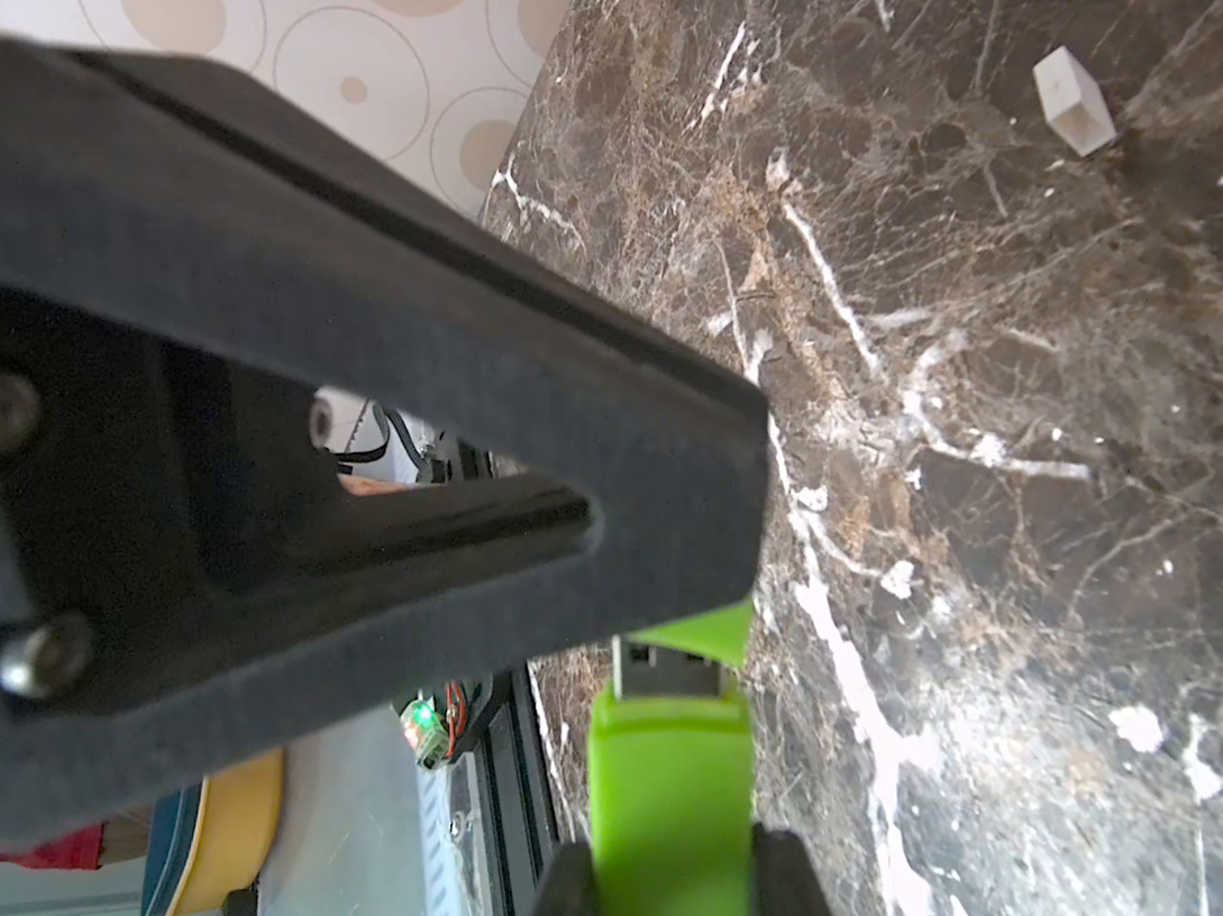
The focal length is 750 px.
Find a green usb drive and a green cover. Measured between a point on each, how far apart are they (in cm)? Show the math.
Green usb drive: at (672, 779), depth ≈ 8.5 cm
Green cover: at (705, 639), depth ≈ 7.7 cm
Difference across the image ≈ 1.7 cm
Depth difference = 8.5 - 7.7 = 0.8 cm
Total distance = √(difference across the image² + depth difference²) = √(1.7² + 0.8²) = 1.9 cm
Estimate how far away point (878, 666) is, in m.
0.20
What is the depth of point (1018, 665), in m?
0.17
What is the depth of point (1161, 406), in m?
0.16
